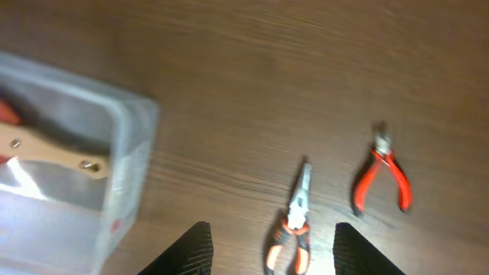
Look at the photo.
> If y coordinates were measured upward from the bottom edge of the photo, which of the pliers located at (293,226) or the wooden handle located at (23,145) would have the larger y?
the wooden handle
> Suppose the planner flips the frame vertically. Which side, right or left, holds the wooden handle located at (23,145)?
left
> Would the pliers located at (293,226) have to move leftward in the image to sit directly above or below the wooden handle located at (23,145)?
yes
